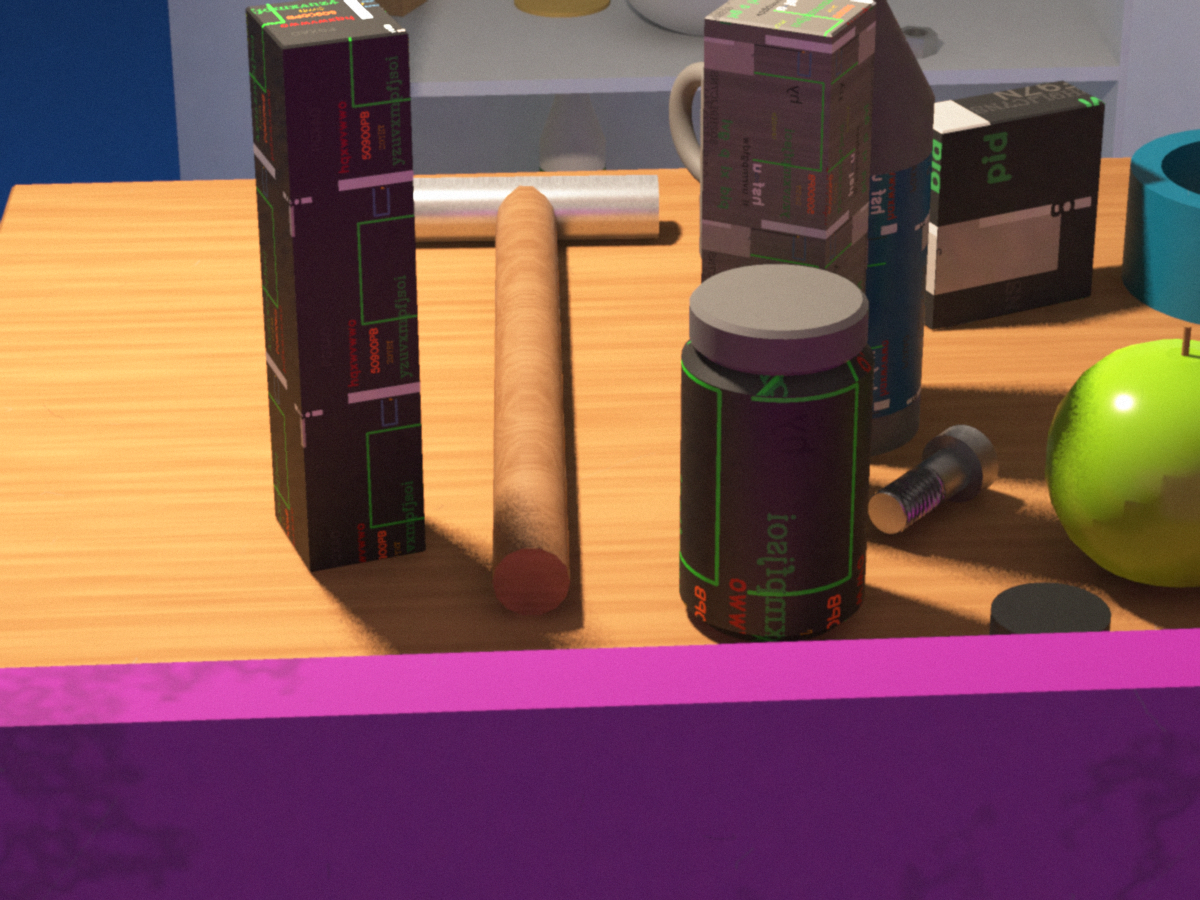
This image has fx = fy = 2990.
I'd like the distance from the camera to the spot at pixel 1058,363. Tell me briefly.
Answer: It's roughly 1140 mm from the lens.
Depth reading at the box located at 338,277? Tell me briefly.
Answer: About 951 mm from the camera.
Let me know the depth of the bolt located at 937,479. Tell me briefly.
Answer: I'd say 1014 mm.
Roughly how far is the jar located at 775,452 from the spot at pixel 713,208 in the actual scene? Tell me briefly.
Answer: The distance is about 108 mm.
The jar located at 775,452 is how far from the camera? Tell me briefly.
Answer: The jar located at 775,452 sits about 913 mm away.
